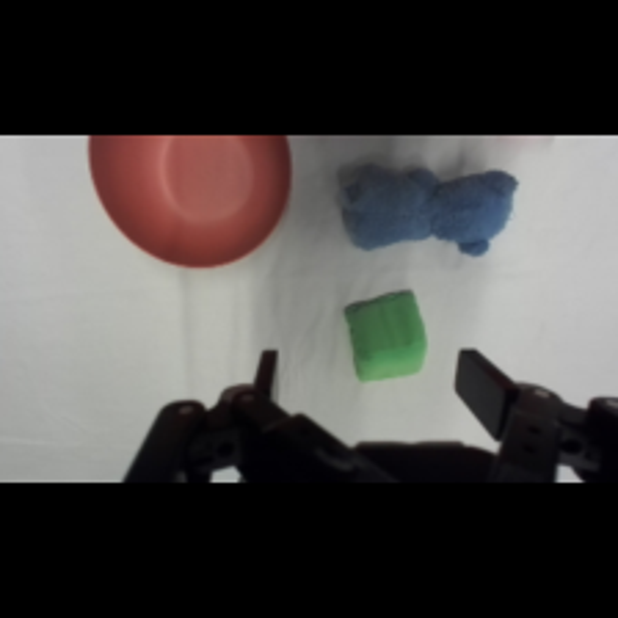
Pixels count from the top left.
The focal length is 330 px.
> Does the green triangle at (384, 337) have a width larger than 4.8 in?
No
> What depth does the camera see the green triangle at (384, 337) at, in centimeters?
About 37.0 cm
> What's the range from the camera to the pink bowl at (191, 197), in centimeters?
About 35.6 cm
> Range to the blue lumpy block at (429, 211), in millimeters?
About 313 mm
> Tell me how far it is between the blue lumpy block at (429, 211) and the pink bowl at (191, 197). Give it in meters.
About 0.243 m
